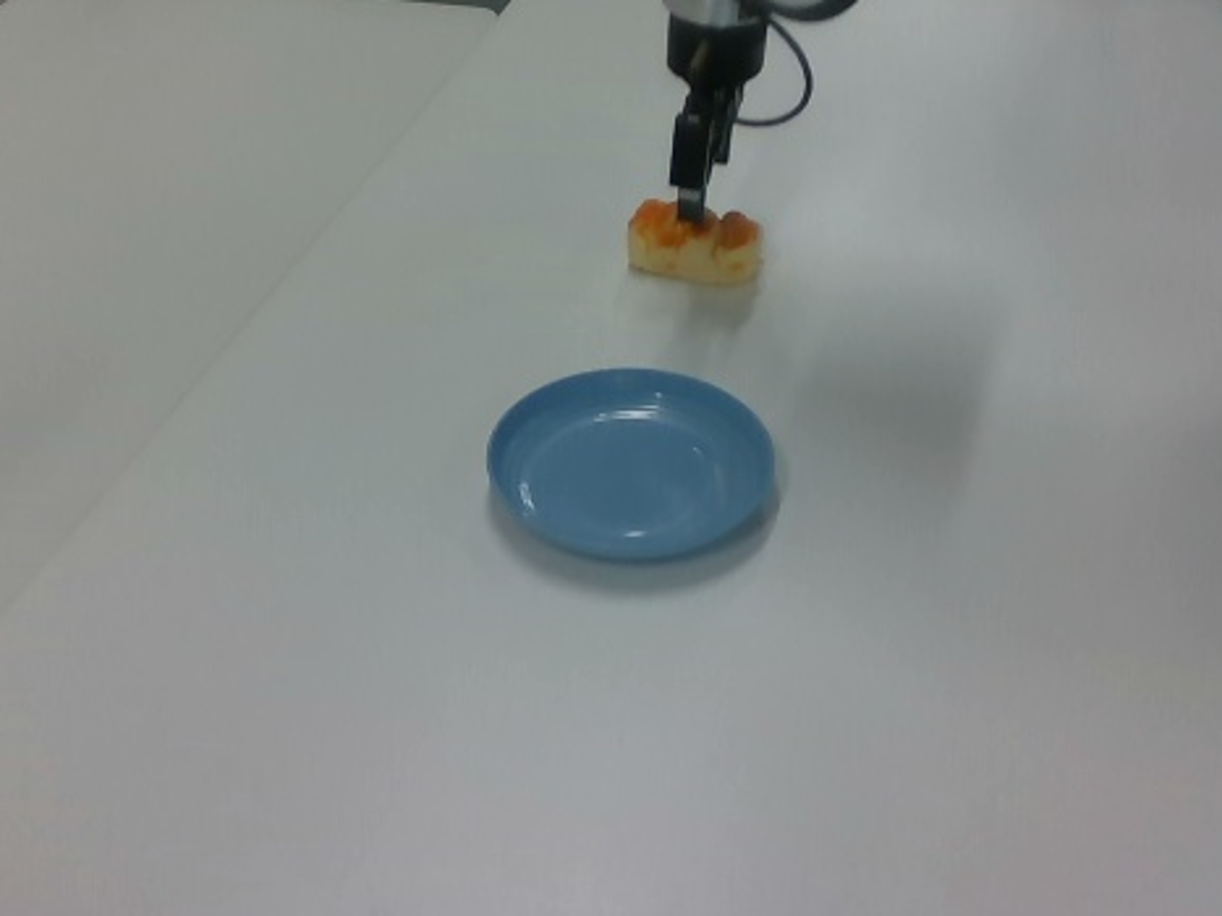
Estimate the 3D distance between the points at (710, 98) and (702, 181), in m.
0.063
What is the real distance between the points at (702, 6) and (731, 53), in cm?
4.7
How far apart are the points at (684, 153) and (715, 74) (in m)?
0.062
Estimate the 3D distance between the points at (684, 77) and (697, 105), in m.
0.024
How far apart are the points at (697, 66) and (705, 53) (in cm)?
1.3
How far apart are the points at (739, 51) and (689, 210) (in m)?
0.135
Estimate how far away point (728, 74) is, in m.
1.192
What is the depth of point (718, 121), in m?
1.229
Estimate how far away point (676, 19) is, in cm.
119.3
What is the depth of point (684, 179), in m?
1.217
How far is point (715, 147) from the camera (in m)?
1.227
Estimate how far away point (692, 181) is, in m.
1.215
